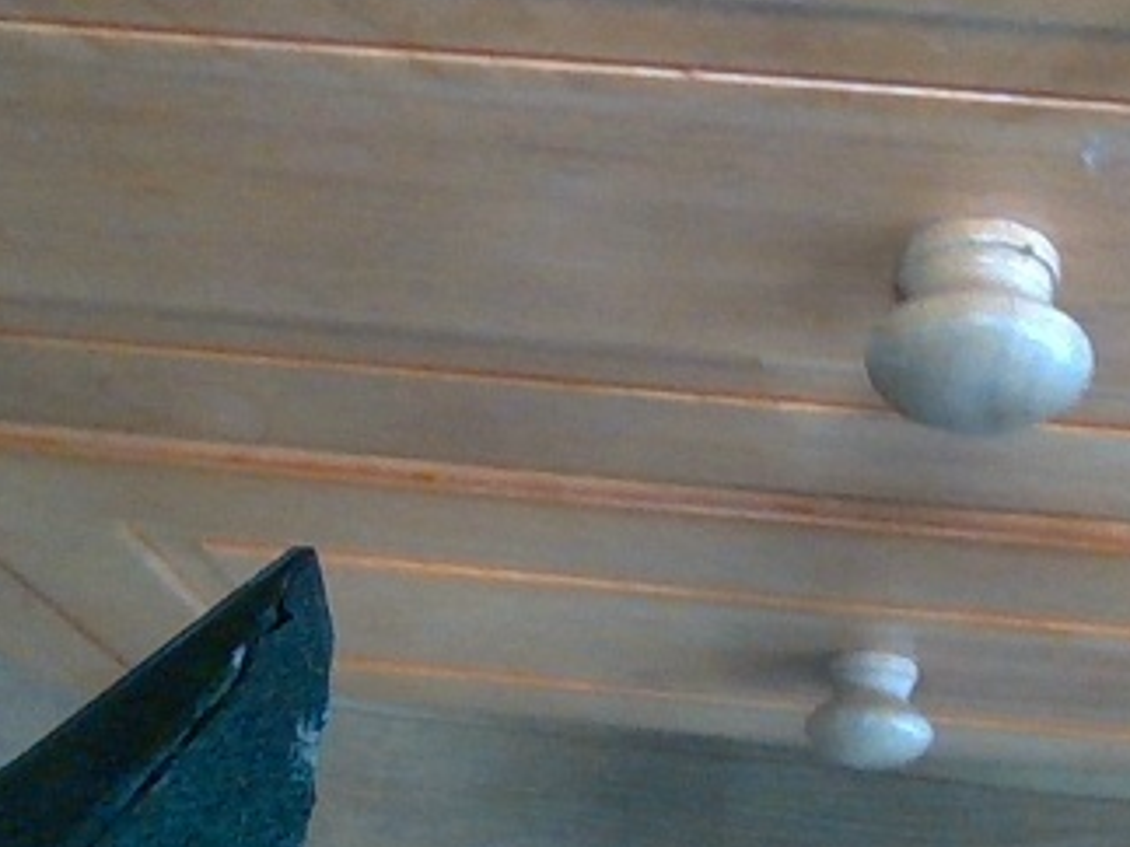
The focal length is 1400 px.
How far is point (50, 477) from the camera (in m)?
0.250
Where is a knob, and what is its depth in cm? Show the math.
Location: (981, 358)
Edges: (981, 218), (981, 432)
Apparent size = 432 − 218 = 214 px
True size ≈ 2.4 cm
Distance from the camera = focal length × true size ÷ apparent size = 1400 × 2.4 ÷ 214 = 15.7 cm
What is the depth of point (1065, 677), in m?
0.293
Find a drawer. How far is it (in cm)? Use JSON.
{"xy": [505, 589], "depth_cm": 28.0}
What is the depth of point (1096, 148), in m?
0.146
